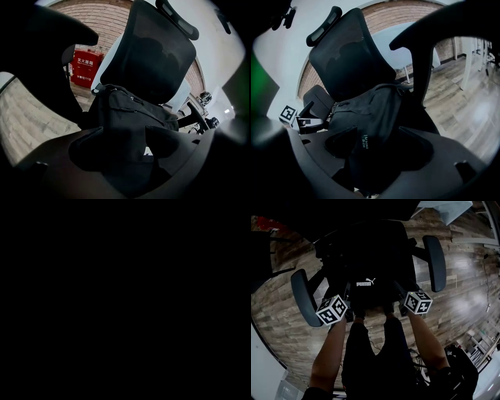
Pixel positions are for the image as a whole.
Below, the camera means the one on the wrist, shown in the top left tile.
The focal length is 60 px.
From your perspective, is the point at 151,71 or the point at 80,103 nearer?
the point at 151,71

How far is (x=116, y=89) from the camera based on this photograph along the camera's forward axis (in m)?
0.181

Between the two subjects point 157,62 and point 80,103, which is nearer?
point 157,62

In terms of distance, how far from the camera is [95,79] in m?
0.307

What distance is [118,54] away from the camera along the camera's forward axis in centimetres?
19.1

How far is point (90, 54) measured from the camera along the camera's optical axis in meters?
0.503

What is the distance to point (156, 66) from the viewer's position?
0.235m

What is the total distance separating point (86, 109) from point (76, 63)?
23.47 inches

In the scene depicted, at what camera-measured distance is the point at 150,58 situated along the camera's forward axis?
21.6 centimetres

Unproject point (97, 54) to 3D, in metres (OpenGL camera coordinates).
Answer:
(-0.311, 0.519, -0.549)

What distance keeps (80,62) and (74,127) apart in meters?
0.760

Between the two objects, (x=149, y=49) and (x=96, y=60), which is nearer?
(x=149, y=49)

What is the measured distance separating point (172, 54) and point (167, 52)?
0.106ft

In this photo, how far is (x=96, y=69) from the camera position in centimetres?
65.7

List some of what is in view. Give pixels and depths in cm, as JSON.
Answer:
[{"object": "bag", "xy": [128, 111], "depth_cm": 14.7}, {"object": "red fire-extinguisher box", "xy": [84, 67], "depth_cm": 61.1}]

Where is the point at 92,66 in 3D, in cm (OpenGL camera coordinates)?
(-38.9, 39.8, -61.1)

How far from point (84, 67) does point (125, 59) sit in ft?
2.262

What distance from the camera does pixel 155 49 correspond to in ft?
0.645
